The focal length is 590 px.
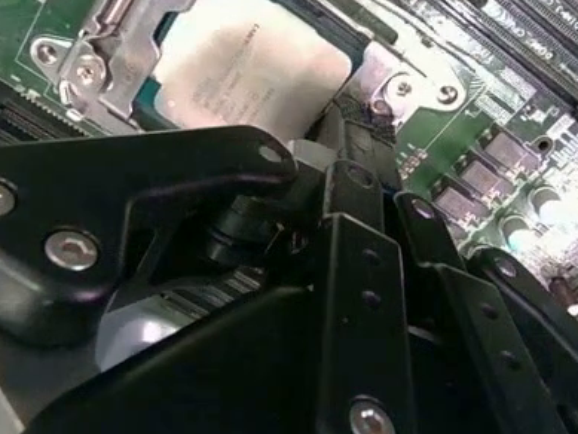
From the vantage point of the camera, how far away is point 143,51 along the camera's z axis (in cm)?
15.1

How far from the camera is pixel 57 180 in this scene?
7.9cm

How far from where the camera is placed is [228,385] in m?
0.069

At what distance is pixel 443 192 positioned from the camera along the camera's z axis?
16.6 cm

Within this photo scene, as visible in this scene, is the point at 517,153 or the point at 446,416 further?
the point at 517,153

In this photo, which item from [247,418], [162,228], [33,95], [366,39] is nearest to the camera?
[247,418]

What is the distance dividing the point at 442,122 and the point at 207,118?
64mm

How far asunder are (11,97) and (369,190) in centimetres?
10.8

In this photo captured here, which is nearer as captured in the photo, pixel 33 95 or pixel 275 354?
pixel 275 354

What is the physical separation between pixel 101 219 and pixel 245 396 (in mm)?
29

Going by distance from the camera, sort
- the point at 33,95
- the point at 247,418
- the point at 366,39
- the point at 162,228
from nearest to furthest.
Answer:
the point at 247,418, the point at 162,228, the point at 366,39, the point at 33,95

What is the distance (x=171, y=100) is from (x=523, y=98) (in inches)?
3.73

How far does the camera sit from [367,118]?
153mm

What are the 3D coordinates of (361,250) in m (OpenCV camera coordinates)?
(0.011, 0.005, 0.093)

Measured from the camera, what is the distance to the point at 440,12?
14.4 centimetres

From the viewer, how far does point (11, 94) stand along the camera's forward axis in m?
0.164

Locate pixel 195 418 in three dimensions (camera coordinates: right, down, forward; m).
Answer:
(-0.010, 0.021, 0.064)

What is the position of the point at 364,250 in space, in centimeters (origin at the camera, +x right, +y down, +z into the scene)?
(1.2, 0.5, 9.3)

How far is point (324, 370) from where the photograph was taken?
0.068 meters

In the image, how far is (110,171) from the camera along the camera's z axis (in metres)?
0.086

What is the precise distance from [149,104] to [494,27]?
93 mm

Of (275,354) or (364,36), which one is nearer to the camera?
(275,354)

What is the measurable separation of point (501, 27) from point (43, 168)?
0.116 meters
